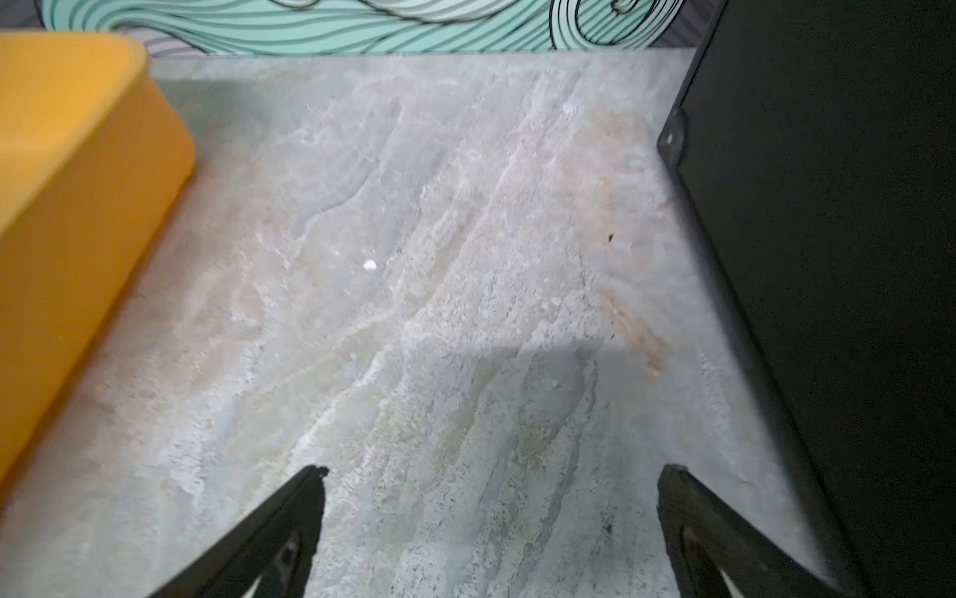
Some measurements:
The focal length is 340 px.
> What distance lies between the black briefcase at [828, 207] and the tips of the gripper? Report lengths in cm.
16.8 centimeters
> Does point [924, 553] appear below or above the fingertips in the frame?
below
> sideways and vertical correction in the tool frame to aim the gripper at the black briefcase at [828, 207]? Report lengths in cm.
13.9 centimeters to the right and 5.7 centimeters up
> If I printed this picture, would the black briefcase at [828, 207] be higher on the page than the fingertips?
yes
